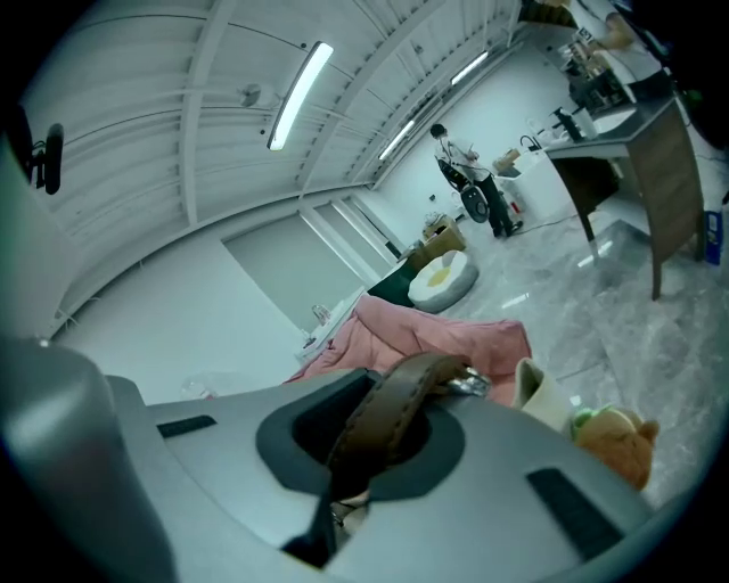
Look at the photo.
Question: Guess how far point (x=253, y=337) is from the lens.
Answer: That's 59.9 in.

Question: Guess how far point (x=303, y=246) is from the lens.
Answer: That's 104.0 in.

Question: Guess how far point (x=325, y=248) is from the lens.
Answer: That's 114.3 in.

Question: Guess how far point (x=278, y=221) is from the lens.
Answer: That's 101.0 in.

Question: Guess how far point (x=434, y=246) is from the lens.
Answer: That's 110.2 in.

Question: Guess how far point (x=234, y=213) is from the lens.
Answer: That's 71.8 in.

